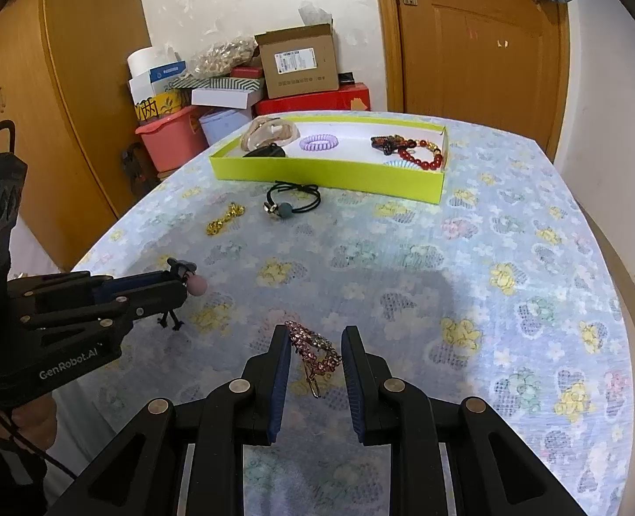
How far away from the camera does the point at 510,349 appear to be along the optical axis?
0.127 m

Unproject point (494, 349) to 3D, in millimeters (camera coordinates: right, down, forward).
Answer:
(107, 54, 130)

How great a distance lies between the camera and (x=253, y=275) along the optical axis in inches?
7.83

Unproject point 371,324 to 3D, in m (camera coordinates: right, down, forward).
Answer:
(0.033, 0.040, 0.158)

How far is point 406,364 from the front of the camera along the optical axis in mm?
136

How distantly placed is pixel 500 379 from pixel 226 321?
17.7cm

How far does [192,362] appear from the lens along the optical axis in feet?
0.496

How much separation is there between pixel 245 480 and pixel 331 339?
9.6 cm

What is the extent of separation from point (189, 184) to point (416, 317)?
1.100 ft

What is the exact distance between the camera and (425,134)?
0.320 meters

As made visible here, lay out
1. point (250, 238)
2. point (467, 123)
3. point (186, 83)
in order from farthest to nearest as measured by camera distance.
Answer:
point (186, 83) → point (467, 123) → point (250, 238)

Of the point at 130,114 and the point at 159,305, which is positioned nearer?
the point at 159,305

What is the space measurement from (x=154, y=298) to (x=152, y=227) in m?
0.178

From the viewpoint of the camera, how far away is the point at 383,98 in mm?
928

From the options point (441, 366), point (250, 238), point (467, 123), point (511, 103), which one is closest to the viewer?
point (441, 366)

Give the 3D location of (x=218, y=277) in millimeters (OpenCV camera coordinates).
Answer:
(-78, 15, 203)

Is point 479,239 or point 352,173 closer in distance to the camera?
point 479,239

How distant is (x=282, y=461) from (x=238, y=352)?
0.236ft

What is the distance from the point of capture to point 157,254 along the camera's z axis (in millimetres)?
238

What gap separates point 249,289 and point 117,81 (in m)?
1.034

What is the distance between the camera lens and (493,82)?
0.755 meters

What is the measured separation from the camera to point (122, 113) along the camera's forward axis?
0.677 meters

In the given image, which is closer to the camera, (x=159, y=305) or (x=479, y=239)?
(x=159, y=305)
